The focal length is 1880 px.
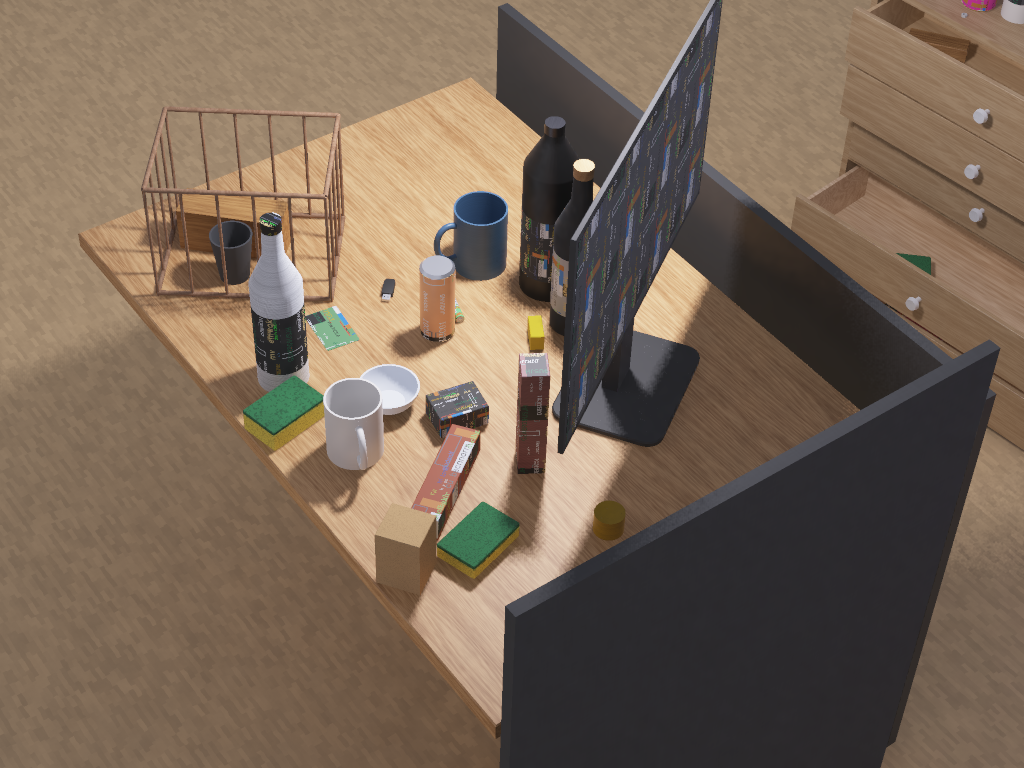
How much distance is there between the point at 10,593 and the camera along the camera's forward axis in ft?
11.164

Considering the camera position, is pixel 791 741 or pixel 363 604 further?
pixel 363 604

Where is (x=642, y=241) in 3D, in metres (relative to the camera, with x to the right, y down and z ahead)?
(0.179, -0.196, 2.584)

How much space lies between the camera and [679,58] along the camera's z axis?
8.200 ft

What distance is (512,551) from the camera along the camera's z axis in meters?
2.557

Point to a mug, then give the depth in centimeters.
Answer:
[354,423], 259.0 centimeters

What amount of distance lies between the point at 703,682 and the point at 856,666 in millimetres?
389

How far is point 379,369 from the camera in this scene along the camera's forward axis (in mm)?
2757

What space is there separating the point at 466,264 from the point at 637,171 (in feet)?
1.834

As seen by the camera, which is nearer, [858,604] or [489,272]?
[858,604]

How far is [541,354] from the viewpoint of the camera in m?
2.554

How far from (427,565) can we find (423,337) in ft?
1.561

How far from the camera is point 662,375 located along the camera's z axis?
2.793 metres

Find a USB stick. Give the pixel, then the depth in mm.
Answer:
[388, 289], 2914 mm

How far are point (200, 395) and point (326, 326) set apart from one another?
0.977 m

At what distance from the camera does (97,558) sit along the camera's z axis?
3.466 metres

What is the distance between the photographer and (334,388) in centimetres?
263.6

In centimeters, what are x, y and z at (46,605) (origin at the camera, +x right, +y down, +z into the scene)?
(-83.7, 39.8, 338.5)

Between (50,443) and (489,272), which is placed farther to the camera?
(50,443)
